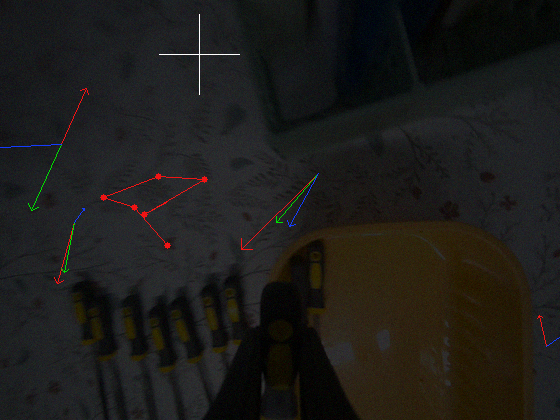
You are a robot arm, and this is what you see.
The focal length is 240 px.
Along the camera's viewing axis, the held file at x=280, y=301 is 77 mm out.
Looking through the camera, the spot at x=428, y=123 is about 202 mm away.
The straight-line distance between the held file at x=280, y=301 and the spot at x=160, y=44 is 265 mm.
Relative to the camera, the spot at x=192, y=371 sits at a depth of 253 mm.
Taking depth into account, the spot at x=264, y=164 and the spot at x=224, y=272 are 108 mm apart.
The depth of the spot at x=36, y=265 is 270 mm.
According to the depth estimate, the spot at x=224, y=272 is 240 mm from the camera.
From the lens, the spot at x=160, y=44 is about 232 mm away.
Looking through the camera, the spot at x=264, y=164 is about 226 mm away.
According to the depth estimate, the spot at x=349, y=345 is 224 mm from the camera.
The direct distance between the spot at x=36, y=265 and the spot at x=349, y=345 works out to 349 mm.
